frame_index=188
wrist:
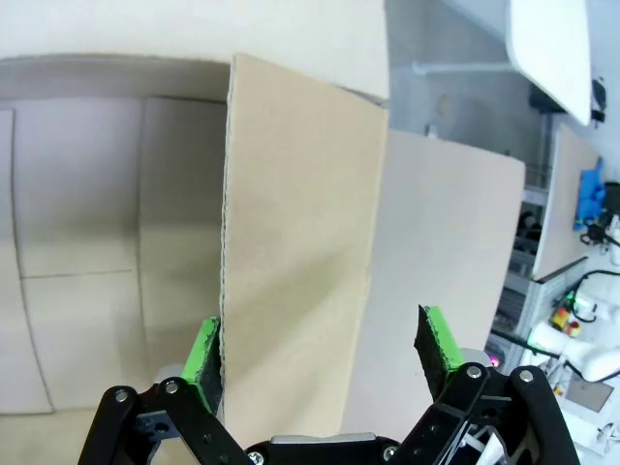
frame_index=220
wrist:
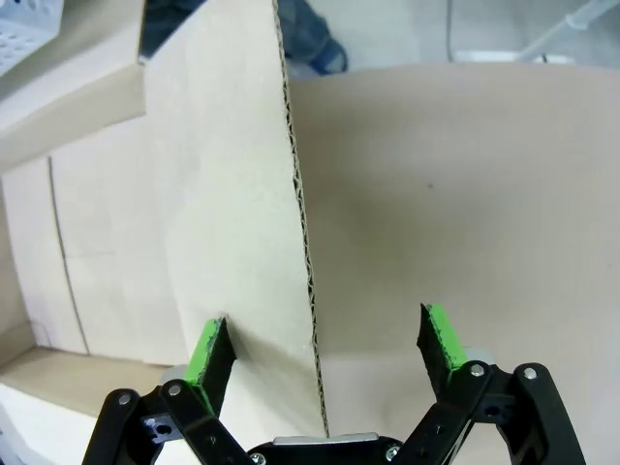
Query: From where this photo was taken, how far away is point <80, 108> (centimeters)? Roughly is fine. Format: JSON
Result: {"value_cm": 23}
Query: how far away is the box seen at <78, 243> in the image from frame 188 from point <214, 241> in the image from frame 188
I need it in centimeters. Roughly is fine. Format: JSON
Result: {"value_cm": 10}
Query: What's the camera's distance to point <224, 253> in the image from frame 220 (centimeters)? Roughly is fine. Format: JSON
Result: {"value_cm": 14}
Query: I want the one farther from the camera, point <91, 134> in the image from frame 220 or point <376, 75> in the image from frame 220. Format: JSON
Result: {"value": "point <91, 134> in the image from frame 220"}
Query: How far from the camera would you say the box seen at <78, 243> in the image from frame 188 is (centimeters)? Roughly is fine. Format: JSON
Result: {"value_cm": 20}
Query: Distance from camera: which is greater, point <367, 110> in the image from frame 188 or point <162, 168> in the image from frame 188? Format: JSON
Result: {"value": "point <162, 168> in the image from frame 188"}
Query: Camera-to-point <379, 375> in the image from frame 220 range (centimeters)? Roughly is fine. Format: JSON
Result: {"value_cm": 30}
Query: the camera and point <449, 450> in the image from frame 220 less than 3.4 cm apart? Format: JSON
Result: {"value": false}
